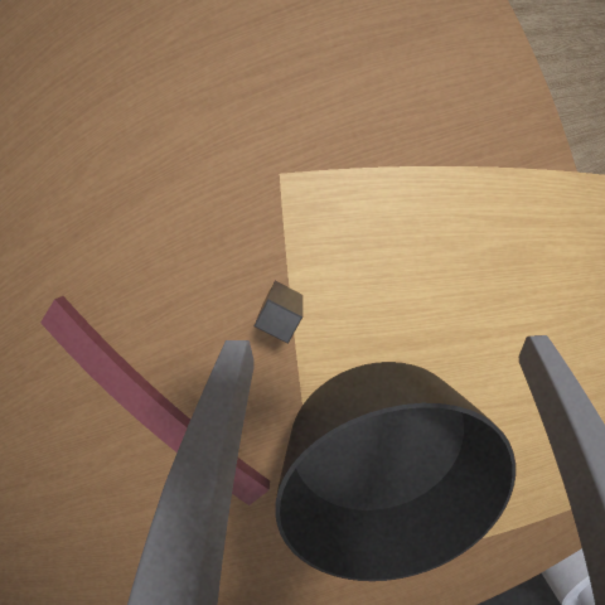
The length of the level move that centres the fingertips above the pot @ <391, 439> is 4.7 in.
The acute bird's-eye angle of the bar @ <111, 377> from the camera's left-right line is 45 deg.
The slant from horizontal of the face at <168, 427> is 0 deg.
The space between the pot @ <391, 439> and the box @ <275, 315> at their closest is 1.7 in.
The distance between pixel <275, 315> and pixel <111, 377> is 5.2 in.
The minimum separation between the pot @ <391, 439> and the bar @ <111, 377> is 0.8 in.
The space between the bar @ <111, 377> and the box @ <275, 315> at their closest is 3.8 in.
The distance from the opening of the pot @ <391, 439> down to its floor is 2.5 in.
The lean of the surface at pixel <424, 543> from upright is 6 deg.
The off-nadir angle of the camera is 13 deg.
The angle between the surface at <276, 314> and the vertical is 89 deg.
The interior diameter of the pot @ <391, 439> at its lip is 5.3 in.
